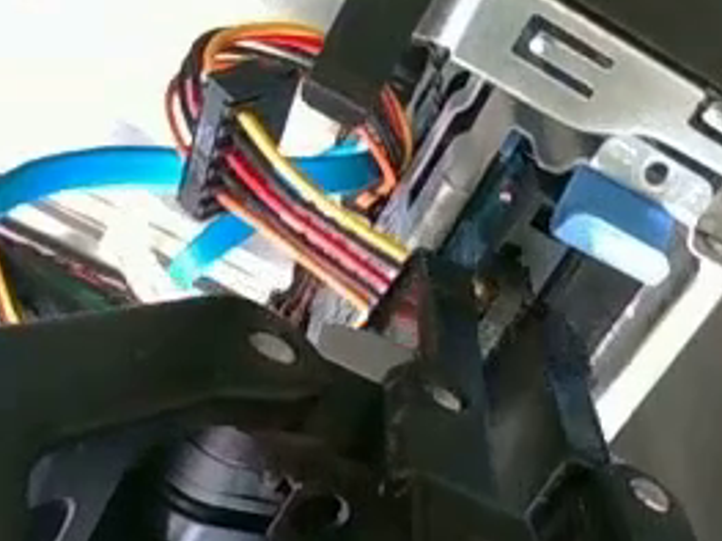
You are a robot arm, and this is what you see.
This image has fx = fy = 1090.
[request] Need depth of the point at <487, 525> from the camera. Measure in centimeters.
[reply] 9.6 cm
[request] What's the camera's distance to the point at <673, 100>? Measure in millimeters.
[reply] 134 mm
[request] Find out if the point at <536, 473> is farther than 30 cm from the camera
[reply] No
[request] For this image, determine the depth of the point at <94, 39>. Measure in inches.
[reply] 12.2 in
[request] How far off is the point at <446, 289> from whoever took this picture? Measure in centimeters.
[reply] 14.8 cm
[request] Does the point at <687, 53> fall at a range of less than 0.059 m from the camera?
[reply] No
